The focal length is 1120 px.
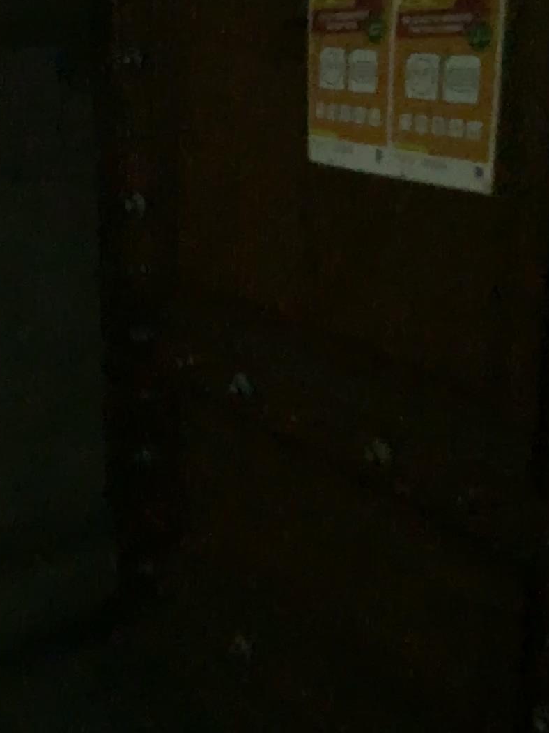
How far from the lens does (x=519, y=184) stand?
5.27ft

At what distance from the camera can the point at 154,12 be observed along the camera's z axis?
2.28 metres

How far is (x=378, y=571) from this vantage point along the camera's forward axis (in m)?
2.02

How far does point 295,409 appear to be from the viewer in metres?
2.13

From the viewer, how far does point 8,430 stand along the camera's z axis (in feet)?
8.44

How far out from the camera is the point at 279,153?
202 centimetres

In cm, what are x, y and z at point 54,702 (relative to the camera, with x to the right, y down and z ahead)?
(-48, 73, 246)

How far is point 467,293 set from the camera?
67.8 inches

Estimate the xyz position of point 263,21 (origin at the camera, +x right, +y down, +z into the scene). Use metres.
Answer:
(-0.02, -0.61, 1.98)

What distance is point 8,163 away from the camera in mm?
2403

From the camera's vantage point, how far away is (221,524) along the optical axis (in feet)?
8.00

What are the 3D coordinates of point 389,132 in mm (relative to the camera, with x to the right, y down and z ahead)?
(181, -370, 1774)
